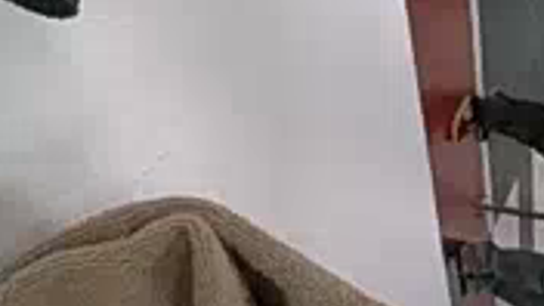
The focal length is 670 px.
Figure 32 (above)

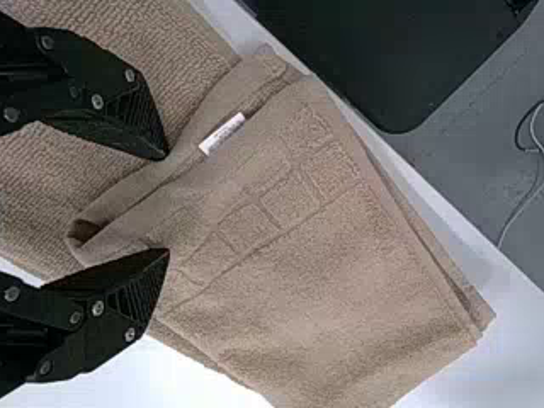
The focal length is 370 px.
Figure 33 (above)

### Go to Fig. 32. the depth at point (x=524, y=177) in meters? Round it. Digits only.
4.22

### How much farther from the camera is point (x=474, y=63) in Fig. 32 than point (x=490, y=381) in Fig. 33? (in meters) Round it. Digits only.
2.92

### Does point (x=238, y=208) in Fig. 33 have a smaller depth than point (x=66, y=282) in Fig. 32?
Yes

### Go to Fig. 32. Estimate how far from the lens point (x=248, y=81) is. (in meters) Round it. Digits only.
0.37

